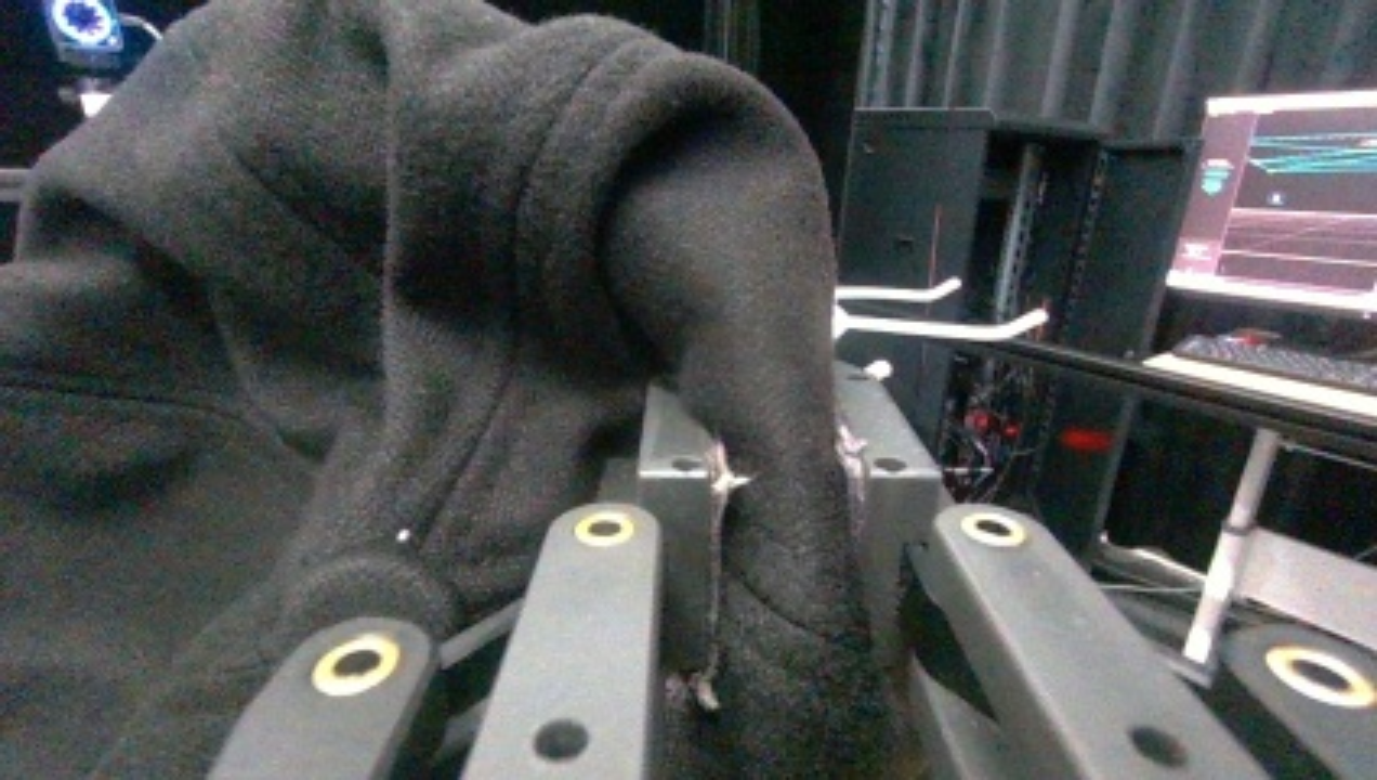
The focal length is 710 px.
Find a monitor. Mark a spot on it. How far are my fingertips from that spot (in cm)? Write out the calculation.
Where the fingertips would meet: at (743, 430), depth: about 11.2 cm
Monitor: at (1277, 225), depth: about 127.0 cm
Forward = object depth - fingertip depth = 127.0 - 11.2 = 115.8 cm
Right of the fingertips: about 106.2 cm
Down from the fingertips: about -30.2 cm
Total distance = sqrt(forward^2 + right^2 + down^2) = sqrt(115.8^2 + 106.2^2 + (-30.2)^2) = 160.0 cm
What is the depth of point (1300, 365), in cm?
116.8
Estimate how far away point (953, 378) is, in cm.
192.6
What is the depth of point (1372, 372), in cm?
112.9
